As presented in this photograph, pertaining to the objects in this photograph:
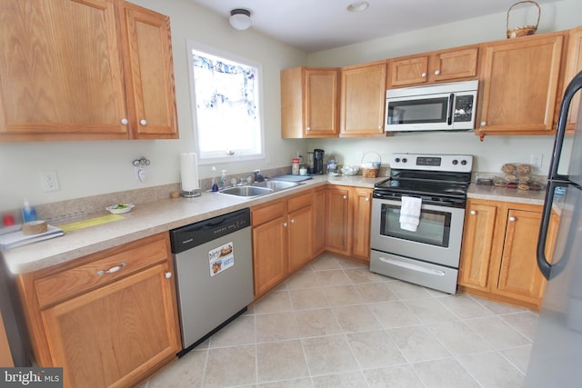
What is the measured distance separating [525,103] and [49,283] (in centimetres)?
323

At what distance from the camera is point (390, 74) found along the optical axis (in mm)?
2746

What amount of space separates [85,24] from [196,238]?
4.13ft

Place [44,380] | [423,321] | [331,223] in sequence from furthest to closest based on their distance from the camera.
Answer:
[331,223], [423,321], [44,380]

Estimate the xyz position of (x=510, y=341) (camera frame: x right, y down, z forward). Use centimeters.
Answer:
(148, 99, 186)

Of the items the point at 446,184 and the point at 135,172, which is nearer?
the point at 135,172

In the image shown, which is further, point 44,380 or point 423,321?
point 423,321

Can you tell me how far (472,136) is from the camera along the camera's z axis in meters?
2.69

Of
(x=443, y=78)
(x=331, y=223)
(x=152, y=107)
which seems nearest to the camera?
(x=152, y=107)

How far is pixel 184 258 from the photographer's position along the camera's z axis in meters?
1.62

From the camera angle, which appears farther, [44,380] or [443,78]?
[443,78]

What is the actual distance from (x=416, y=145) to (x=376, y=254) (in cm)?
127

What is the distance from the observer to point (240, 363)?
1703 mm

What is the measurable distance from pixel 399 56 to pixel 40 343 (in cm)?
345

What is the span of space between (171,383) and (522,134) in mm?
3122

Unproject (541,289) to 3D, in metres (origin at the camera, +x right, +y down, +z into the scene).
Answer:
(1.87, 0.71, 2.06)

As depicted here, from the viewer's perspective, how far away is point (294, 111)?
3.16 m

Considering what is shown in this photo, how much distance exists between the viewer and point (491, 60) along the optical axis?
2260 millimetres

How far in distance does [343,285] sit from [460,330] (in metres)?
0.96

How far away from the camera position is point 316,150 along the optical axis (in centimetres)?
343

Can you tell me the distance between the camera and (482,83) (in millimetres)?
2322

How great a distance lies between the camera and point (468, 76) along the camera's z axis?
7.77ft

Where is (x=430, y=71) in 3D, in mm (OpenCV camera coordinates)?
(1281, -1127, 2527)
